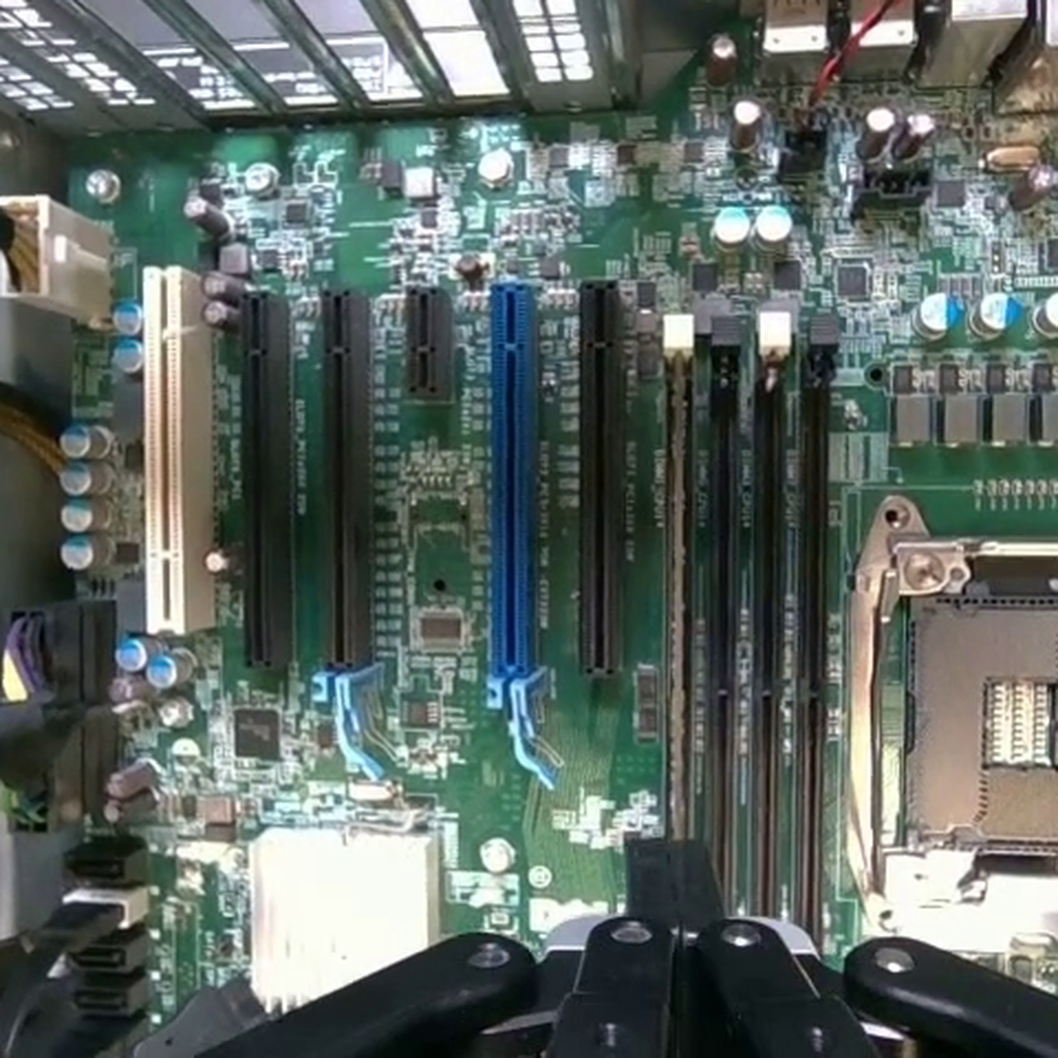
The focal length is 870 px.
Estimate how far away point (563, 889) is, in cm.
21.1
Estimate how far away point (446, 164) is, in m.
0.209
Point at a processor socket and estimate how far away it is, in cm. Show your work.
Location: (1023, 717)
Edges: (1021, 934), (1025, 542)
Size in pixels = sqrt((1025 - 1021)**2 + (934 - 542)**2) = 392 px
Physical size ~ 8.8 cm
Distance = focal length * physical size / size in pixels = 870 * 8.8 / 392 = 19.5 cm
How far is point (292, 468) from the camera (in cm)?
21.4
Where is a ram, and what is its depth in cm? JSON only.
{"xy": [677, 574], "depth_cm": 20.3}
